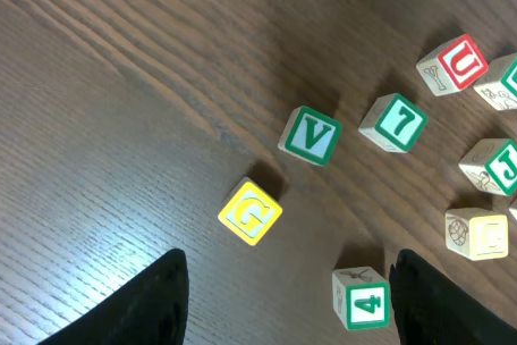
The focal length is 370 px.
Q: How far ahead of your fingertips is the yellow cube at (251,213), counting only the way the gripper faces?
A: 11.5 centimetres
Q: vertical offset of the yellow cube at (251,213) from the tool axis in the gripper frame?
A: Down by 6.9 centimetres
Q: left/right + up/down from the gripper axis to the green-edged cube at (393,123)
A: Right by 7.1 centimetres, down by 2.5 centimetres
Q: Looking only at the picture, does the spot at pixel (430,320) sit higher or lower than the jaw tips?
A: Lower
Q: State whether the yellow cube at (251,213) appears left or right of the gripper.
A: Left
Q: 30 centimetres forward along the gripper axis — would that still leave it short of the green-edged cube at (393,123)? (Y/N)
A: N
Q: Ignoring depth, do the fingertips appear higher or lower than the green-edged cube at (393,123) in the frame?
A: Lower
